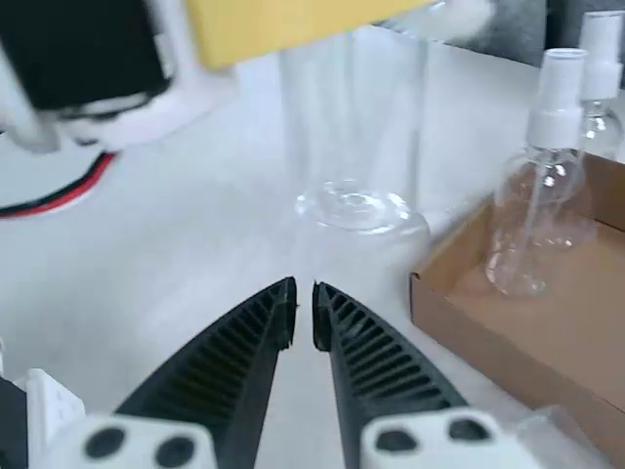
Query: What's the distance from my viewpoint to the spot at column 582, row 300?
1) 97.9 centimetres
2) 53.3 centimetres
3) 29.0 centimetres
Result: 3)
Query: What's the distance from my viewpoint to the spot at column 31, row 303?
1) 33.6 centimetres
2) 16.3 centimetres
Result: 1)
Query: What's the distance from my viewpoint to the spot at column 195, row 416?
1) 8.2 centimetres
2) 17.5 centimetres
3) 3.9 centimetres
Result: 1)
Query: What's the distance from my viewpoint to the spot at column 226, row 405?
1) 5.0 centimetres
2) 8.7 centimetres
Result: 2)
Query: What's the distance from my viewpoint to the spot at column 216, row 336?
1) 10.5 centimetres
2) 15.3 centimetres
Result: 1)
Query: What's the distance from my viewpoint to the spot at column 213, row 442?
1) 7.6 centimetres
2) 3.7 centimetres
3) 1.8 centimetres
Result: 1)
